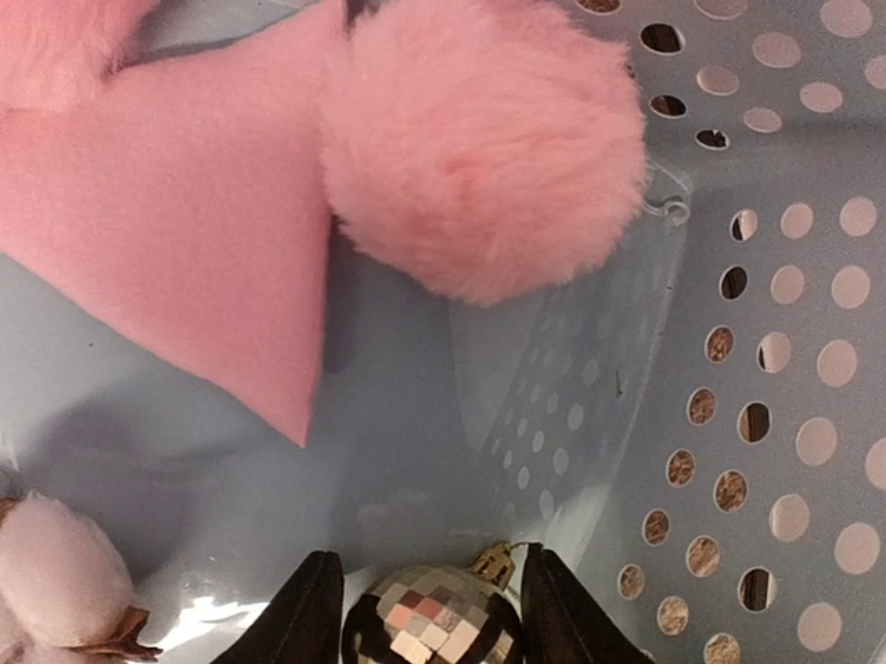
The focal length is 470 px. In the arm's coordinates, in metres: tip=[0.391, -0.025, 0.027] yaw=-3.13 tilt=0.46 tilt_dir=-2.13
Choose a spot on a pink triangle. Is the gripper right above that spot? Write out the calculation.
Pink triangle: at (164, 201)
Spot straight below the gripper: (431, 573)
Offset right in the picture ≈ -0.050 m
Offset up in the picture ≈ 0.078 m
Picture right, in the arm's axes = (cos(yaw), sin(yaw)) = (cos(-3.13), sin(-3.13)) = (-1.000, -0.012)
Picture up, in the arm's axes = (-sin(yaw), cos(yaw)) = (0.012, -1.000)
Move = offset right × picture right + offset up × picture up = -0.050 × (-1.000, -0.012) + 0.078 × (0.012, -1.000) = (0.051, -0.077) m
New position = tip + move = (0.391, -0.025) + (0.051, -0.077) = (0.442, -0.102) m
Length of the move = √(0.051² + (-0.077)²) = 0.092 m
Lined up (within 0.02 m)? 0.092 ≥ 0.02, so no
